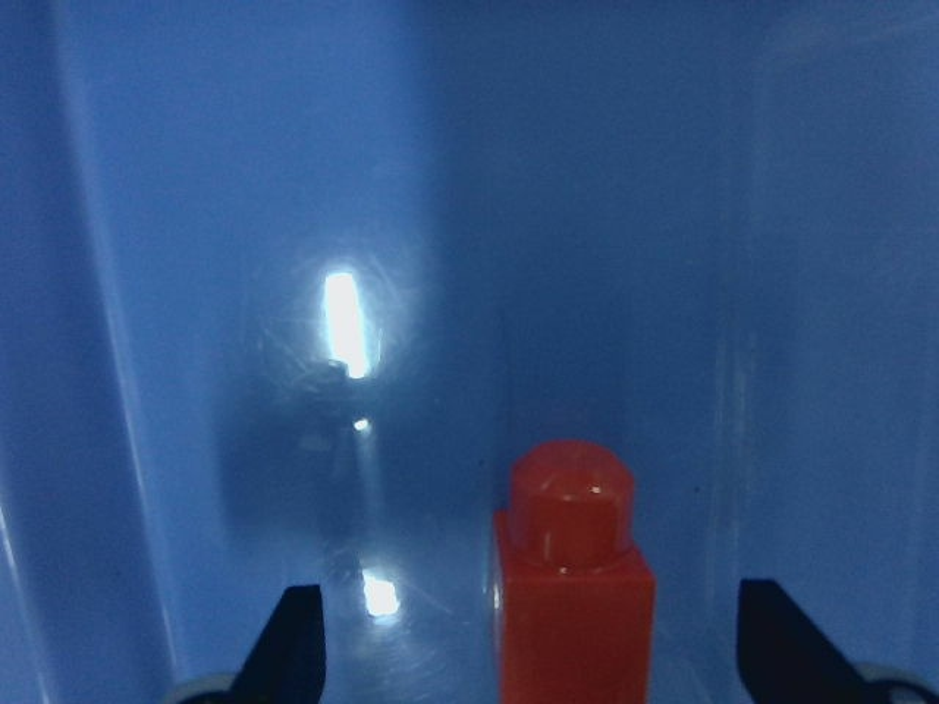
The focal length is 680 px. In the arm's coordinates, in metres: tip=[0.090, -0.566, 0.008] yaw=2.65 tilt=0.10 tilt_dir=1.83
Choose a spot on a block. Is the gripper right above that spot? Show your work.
Block: pixel (577, 587)
Going straight down, the gripper lands at: (526, 598)
Error right in the picture ≈ 0.009 m
Error up in the picture ≈ 0.014 m
Picture right, in the arm's axes = (cos(yaw), sin(yaw)) = (cos(2.65), sin(2.65)) = (-0.882, 0.472)
Picture up, in the arm's axes = (-sin(yaw), cos(yaw)) = (-0.472, -0.882)
Move = error right × picture right + error up × picture up = 0.009 × (-0.882, 0.472) + 0.014 × (-0.472, -0.882) = (-0.015, -0.008) m
Goal = tip + move = (0.090, -0.566) + (-0.015, -0.008) = (0.075, -0.574) m
Length of the move = √((-0.015)² + (-0.008)²) = 0.017 m
Lined up (within 0.02 m)? 0.017 < 0.02, so yes
